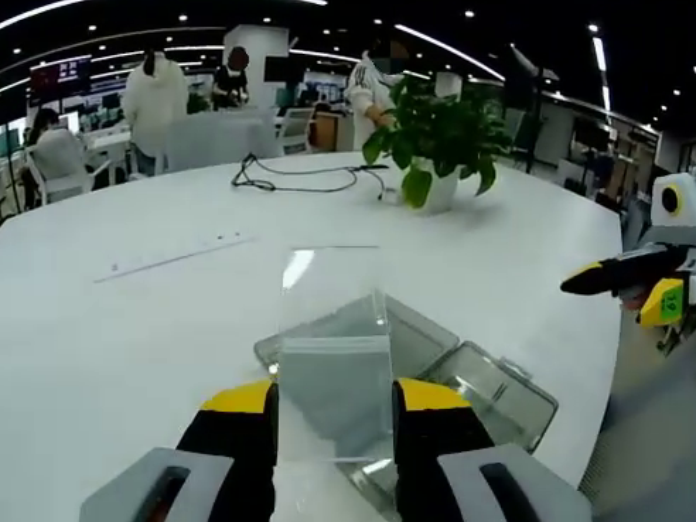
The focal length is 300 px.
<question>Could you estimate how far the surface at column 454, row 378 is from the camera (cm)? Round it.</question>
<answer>27</answer>
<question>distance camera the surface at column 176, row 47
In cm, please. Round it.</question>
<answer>405</answer>
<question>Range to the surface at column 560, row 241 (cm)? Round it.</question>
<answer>64</answer>
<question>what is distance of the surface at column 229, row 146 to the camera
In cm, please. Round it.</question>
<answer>103</answer>
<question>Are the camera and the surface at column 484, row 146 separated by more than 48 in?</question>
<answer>no</answer>
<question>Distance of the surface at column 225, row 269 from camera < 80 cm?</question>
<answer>yes</answer>
